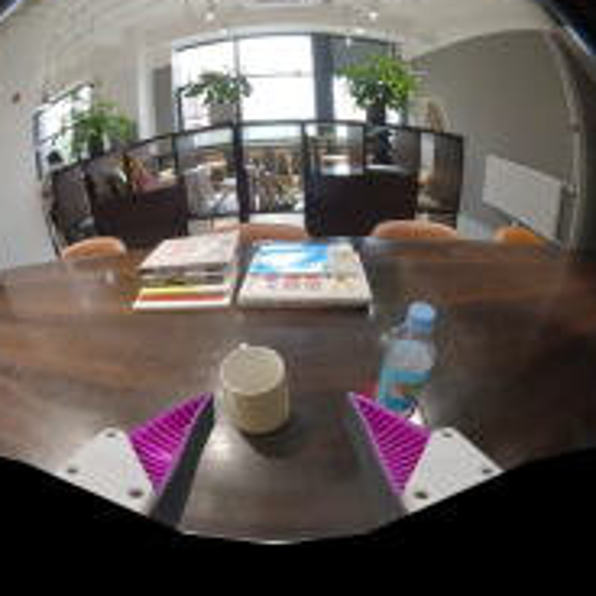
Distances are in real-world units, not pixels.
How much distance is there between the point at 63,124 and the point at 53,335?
618.3 centimetres

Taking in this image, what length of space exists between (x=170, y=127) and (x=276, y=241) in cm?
571.2

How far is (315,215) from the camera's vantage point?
1670 mm

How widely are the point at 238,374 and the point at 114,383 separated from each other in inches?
10.21

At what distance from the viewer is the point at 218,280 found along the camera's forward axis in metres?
0.620

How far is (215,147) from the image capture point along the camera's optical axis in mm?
5084

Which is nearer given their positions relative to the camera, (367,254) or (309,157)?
(367,254)

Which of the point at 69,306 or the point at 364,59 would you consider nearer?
the point at 69,306

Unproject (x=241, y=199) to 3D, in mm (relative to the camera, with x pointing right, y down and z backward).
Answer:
(-328, -581, -1573)

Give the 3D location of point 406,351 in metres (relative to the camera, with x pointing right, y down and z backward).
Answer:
(0.121, 0.060, -0.296)

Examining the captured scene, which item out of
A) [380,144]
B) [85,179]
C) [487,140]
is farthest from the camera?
[380,144]

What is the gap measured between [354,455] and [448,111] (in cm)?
512.2

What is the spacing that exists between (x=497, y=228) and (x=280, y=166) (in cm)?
392.9

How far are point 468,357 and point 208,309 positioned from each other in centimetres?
54.1

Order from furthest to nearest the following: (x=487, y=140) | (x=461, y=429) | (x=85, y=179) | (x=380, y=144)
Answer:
1. (x=380, y=144)
2. (x=487, y=140)
3. (x=85, y=179)
4. (x=461, y=429)

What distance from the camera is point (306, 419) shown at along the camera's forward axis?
373 millimetres

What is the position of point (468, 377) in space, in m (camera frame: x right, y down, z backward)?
(0.296, 0.138, -0.410)

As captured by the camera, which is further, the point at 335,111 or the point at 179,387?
the point at 335,111

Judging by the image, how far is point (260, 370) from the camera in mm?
351

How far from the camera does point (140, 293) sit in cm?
60.5

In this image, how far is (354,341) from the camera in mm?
509

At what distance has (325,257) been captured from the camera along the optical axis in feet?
2.393

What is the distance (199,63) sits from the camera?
4058mm
